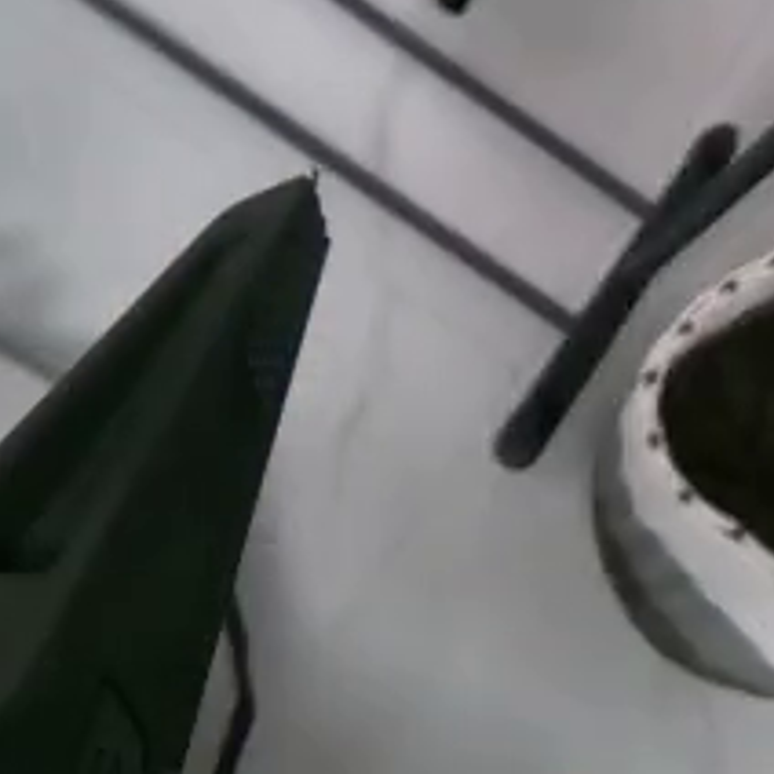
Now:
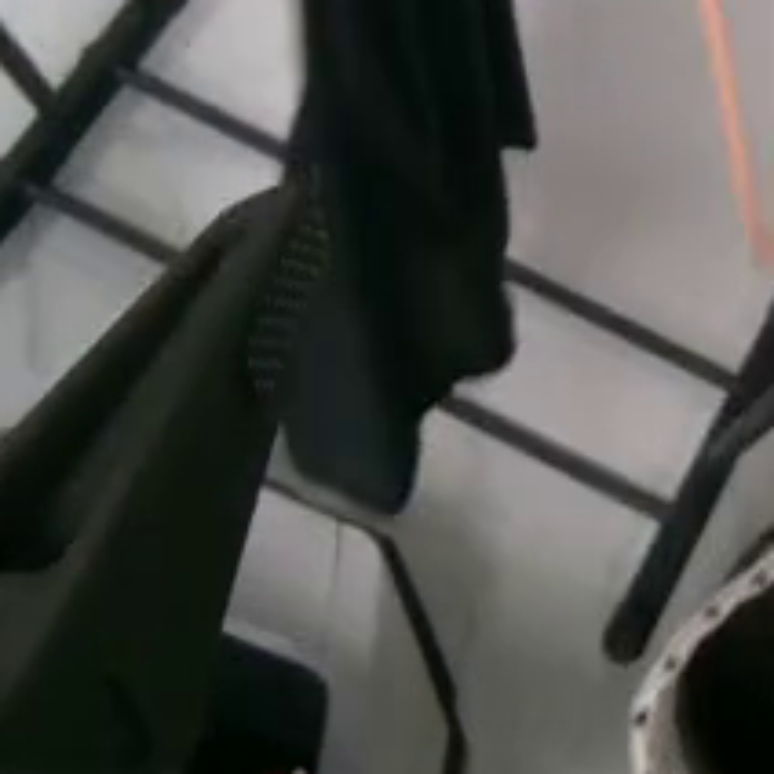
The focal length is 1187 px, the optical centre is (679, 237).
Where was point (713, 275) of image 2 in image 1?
[635, 116]
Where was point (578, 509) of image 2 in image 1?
[484, 310]
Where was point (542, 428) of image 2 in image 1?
[456, 225]
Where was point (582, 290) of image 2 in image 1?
[513, 102]
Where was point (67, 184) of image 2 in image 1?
out of view
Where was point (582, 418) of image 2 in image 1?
[493, 225]
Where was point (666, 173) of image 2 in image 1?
[600, 9]
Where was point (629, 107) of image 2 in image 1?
out of view
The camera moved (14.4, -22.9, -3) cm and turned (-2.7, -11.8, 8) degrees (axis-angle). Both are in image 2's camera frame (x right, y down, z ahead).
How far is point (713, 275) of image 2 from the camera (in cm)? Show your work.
Match in image 1: (635, 116)
Lens distortion: small
With the camera's turn undone = (635, 116) rotated by (2.7, 11.8, -8) degrees = (860, 47)
Disparity in y = 47 - 275 = -228 px
Pixels from centre = 47 - 237 = -190 px
Depth = (focal length · move down - pixels from centre · move ahead) / disparity = (1187 · (-22.9) - (-190) · (-3)) / (-228) = (-27182.3 - 570) / (-228) = -27752.3 / (-228) = 121.7 cm
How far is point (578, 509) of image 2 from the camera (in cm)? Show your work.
Match in image 1: (484, 310)
Lens distortion: small
With the camera's turn undone = (484, 310) rotated by (2.7, 11.8, -8) degrees = (738, 263)
Disparity in y = 263 - 509 = -246 px
Pixels from centre = 263 - 237 = 26 px
Depth = (focal length · move down - pixels from centre · move ahead) / disparity = (1187 · (-22.9) - 26 · (-3)) / (-246) = (-27182.3 - (-78)) / (-246) = -27104.3 / (-246) = 110.2 cm
